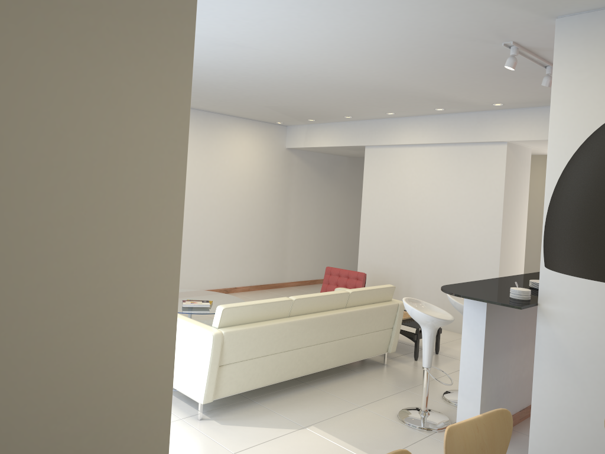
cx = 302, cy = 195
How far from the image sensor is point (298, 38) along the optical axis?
14.8 feet

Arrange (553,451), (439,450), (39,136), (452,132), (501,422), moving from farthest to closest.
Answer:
1. (452,132)
2. (439,450)
3. (553,451)
4. (501,422)
5. (39,136)

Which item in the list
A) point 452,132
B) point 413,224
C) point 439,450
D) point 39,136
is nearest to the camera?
point 39,136

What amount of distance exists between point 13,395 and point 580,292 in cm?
326

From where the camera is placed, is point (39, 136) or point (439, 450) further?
point (439, 450)

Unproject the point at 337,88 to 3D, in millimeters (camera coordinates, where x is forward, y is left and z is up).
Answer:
(6445, -426, 1327)

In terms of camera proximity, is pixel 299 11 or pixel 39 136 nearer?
pixel 39 136

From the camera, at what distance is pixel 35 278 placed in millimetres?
1704

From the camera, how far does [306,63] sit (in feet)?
17.5

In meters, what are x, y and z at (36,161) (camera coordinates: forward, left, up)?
(1.69, 0.86, 0.11)

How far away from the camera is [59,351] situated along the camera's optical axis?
1767 millimetres

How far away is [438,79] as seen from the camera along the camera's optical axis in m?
5.65

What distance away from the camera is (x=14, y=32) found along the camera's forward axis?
163 centimetres

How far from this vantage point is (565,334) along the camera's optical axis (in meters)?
3.48

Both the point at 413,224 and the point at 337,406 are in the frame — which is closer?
the point at 337,406

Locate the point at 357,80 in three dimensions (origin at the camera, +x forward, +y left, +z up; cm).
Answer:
(595, -63, 131)

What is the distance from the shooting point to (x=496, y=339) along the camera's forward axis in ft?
13.7

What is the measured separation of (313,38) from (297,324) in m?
2.52

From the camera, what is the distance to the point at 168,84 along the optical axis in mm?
2007

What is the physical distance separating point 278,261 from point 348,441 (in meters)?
6.38

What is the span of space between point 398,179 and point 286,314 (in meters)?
4.30

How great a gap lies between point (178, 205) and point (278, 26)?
2587 millimetres

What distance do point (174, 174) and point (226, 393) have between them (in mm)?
2851
